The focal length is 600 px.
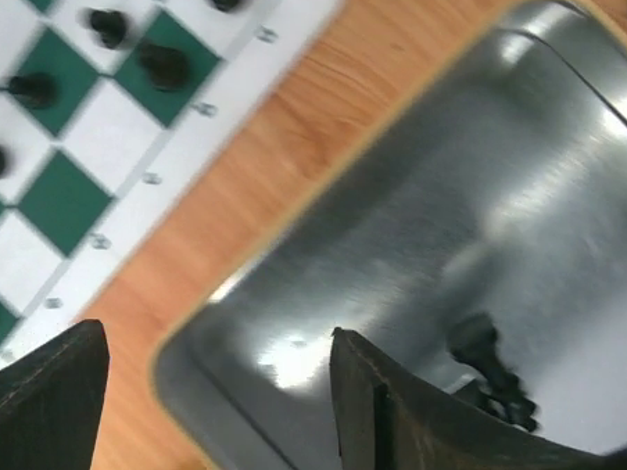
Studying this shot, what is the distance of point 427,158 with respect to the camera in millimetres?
236

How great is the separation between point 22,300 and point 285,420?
0.433 feet

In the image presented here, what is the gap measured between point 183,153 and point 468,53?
11.5cm

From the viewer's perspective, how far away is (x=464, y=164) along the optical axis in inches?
9.27

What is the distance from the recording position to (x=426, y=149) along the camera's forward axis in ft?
0.78

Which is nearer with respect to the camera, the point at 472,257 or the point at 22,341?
the point at 472,257

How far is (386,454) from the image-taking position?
92 millimetres

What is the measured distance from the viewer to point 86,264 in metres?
0.26

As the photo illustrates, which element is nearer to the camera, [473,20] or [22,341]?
[473,20]

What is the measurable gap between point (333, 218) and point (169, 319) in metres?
0.08

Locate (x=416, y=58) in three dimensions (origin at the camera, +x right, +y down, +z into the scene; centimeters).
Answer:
(3.8, -6.7, 23.6)

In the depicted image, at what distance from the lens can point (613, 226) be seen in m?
0.23

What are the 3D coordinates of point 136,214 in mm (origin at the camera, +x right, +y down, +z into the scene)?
(-77, -9, 251)

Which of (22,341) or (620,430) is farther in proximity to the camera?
(22,341)

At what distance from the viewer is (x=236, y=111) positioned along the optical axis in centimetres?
24.3

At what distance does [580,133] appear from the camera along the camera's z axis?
0.23 m

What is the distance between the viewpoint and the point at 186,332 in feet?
0.77

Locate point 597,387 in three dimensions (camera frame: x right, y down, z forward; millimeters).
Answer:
(107, 58, 238)

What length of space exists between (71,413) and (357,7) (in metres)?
0.19

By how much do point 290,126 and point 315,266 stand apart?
57 mm

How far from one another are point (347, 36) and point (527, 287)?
4.67 inches
